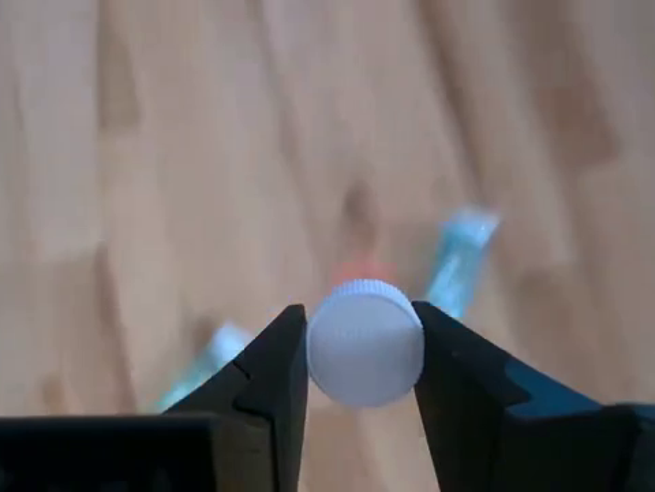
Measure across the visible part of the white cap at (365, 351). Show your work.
True size ≈ 2.6 cm
Edge pixels: (365, 280), (365, 406)
Size in the image = 406 − 280 = 126 px
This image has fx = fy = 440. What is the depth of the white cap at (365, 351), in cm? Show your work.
Depth = focal length × true size / size in the image = 440 × 2.6 / 126 = 9.1 cm
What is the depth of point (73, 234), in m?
0.273
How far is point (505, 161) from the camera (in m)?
0.249
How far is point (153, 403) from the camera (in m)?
0.254
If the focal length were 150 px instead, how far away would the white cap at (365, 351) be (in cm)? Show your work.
Depth = focal length × true size / size in the image = 150 × 2.6 / 126 = 3.1 cm
